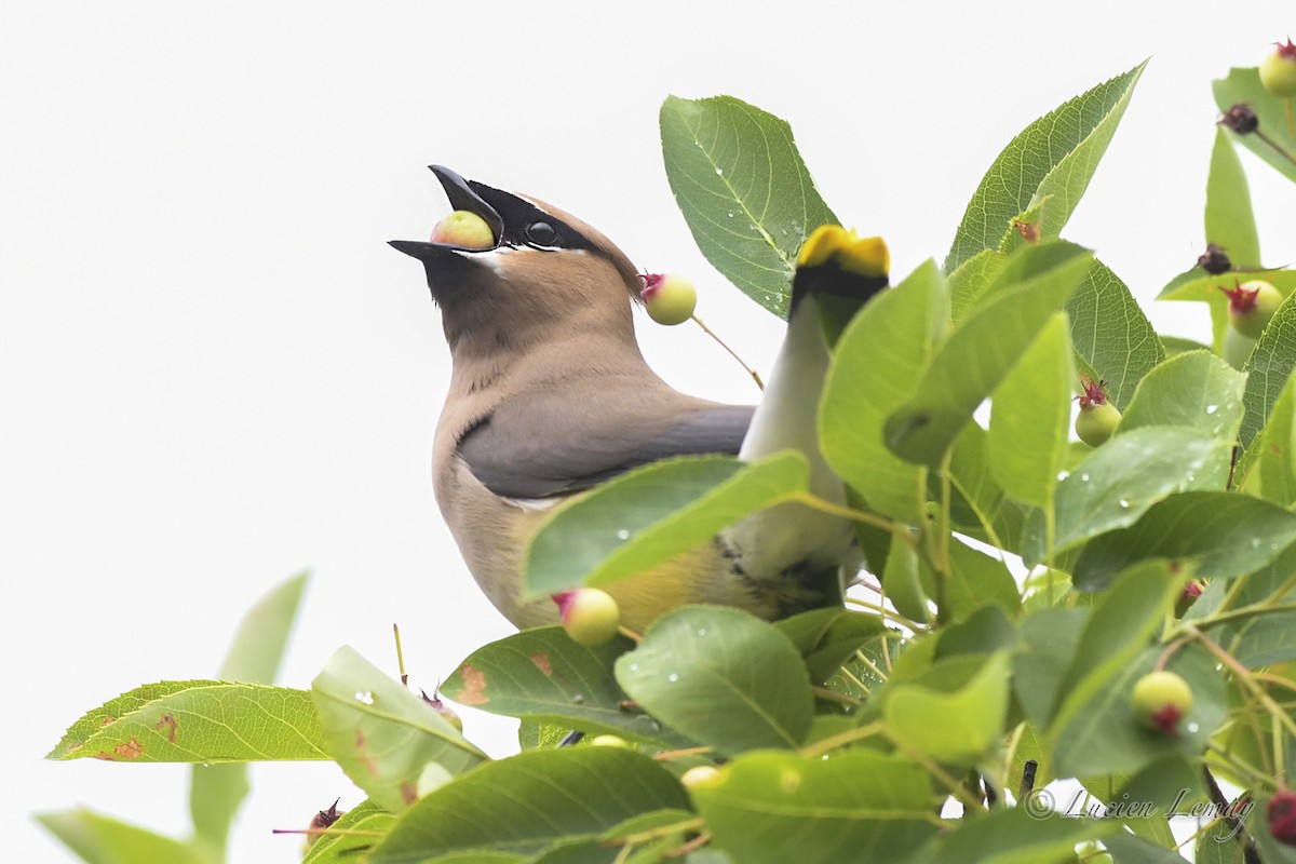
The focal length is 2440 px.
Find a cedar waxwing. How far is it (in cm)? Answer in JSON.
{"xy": [617, 410], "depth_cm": 38.8}
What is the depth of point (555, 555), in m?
0.24
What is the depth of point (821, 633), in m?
0.28
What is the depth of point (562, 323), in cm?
43.4
